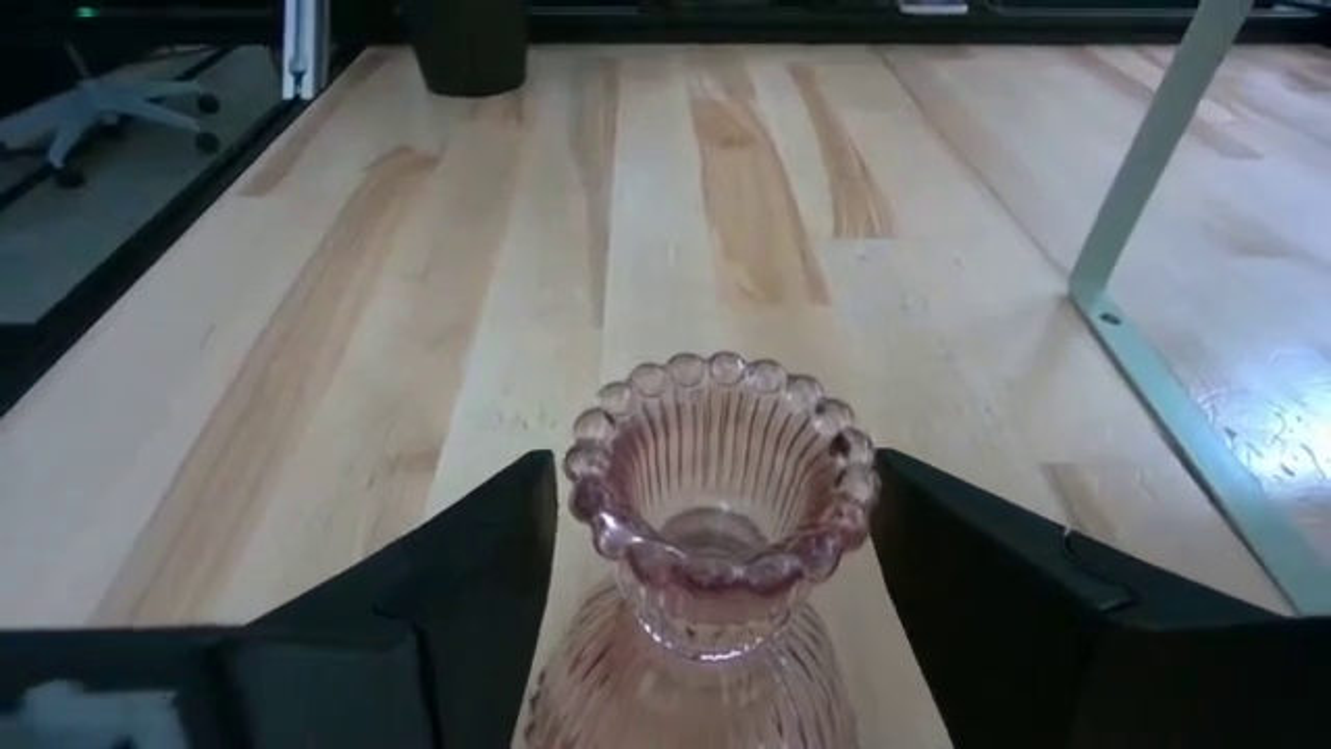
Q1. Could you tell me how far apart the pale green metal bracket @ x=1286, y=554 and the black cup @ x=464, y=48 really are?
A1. approx. 43.0 cm

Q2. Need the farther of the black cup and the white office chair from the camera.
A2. the white office chair

